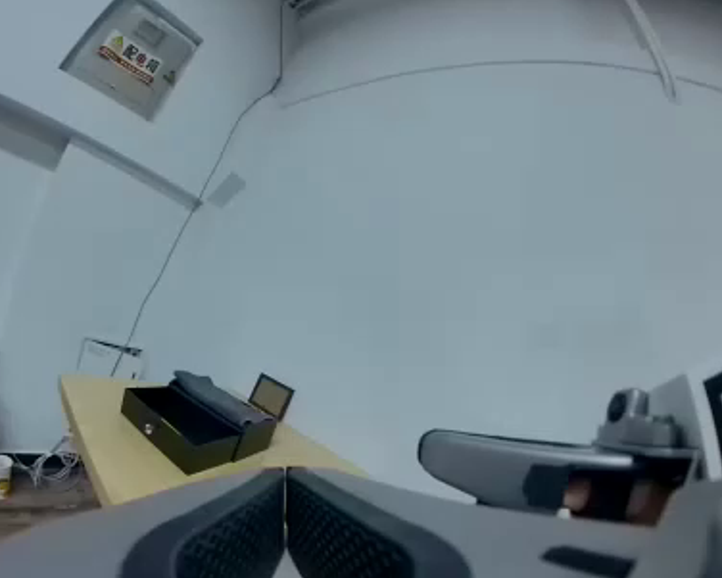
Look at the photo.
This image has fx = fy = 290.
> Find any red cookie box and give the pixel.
red cookie box not visible
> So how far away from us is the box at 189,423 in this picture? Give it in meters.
0.508
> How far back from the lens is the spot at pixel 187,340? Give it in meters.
1.127
